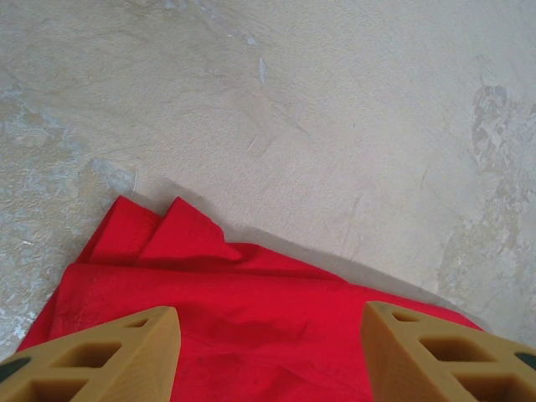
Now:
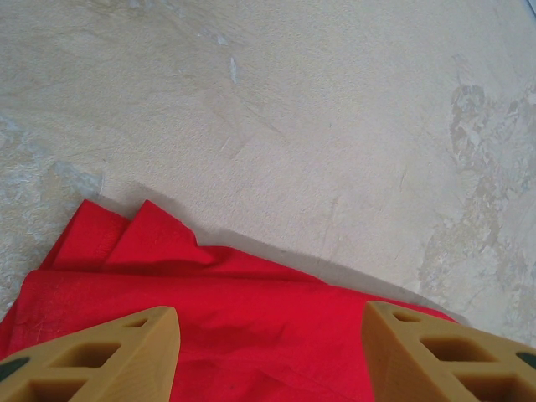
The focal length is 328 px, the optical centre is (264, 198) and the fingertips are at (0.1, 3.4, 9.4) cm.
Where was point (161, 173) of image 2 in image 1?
[191, 170]
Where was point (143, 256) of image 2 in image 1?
[175, 252]
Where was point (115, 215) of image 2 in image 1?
[148, 211]
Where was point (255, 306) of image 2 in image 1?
[280, 302]
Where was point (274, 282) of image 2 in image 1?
[298, 280]
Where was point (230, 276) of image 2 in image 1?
[256, 273]
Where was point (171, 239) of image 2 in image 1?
[201, 235]
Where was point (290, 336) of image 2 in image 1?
[312, 333]
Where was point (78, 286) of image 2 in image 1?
[114, 280]
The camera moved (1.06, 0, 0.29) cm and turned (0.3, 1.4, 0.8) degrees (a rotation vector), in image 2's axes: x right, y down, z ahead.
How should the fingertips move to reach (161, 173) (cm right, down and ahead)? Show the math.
Match in image 1: (191, 170)
Lens distortion: small
Corrected for the turn = (191, 170) rotated by (-0.3, -1.4, -0.8) degrees = (182, 173)
Disparity in x = 182 - 161 = 21 px
Pixels from centre = 182 - 264 = -82 px
Depth = (focal length · move right - pixels from centre · move ahead) / disparity = (328 · 1.06 - (-82) · 0.29) / 21 = (347.68 - (-23.78)) / 21 = 371.46 / 21 = 17.7 cm
Right of the camera = (x - centre x) · depth / focal length = (161 - 264) · 17.7 / 328 = -5.6 cm
Down from the camera = (y - centre y) · depth / focal length = (173 - 198) · 17.7 / 328 = -1.3 cm
Offset = (right, down, depth) - fingertips = (-5.6, -1.3, 17.7) - (0.1, 3.4, 9.4) = (-5.7, -4.7, 8.3) cm
Between the fingers? no
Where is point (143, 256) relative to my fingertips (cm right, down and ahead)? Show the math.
Match in image 1: (175, 252)
Lens distortion: small
Corrected for the turn = (175, 252) rotated by (-0.3, -1.4, -0.8) degrees = (167, 255)
Disparity in x = 167 - 143 = 24 px
Pixels from centre = 167 - 264 = -97 px
Depth = (focal length · move right - pixels from centre · move ahead) / disparity = (328 · 1.06 - (-97) · 0.29) / 24 = (347.68 - (-28.13)) / 24 = 375.81 / 24 = 15.7 cm
Right of the camera = (x - centre x) · depth / focal length = (143 - 264) · 15.7 / 328 = -5.8 cm
Down from the camera = (y - centre y) · depth / focal length = (256 - 198) · 15.7 / 328 = 2.8 cm
Offset = (right, down, depth) - fingertips = (-5.8, 2.8, 15.7) - (0.1, 3.4, 9.4) = (-5.9, -0.6, 6.3) cm
Between the fingers? no
